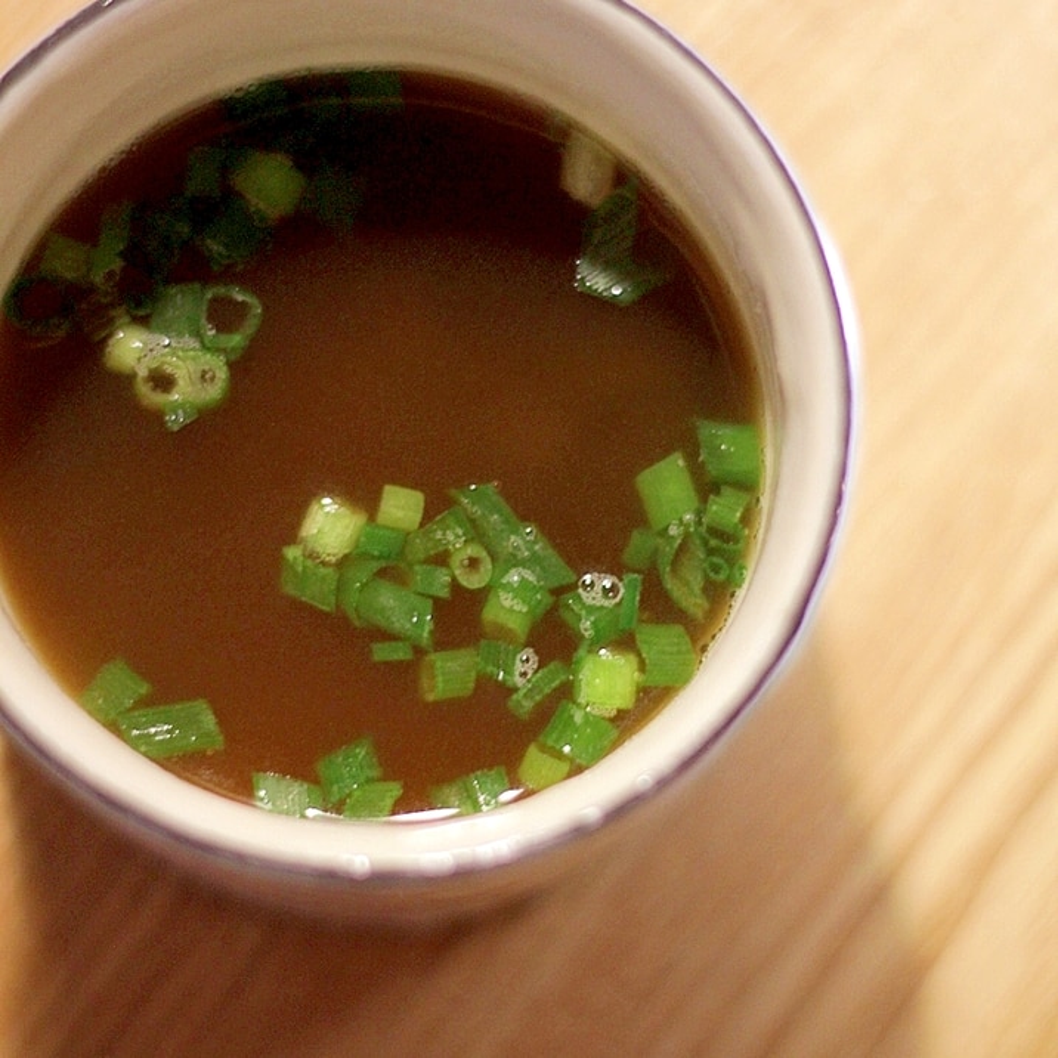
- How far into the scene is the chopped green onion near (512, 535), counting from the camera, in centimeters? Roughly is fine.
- 19 centimeters
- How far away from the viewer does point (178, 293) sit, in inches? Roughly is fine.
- 8 inches
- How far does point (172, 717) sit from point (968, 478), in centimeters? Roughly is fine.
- 8 centimeters
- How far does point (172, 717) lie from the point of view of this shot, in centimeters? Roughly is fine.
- 18 centimeters
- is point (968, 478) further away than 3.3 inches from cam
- yes
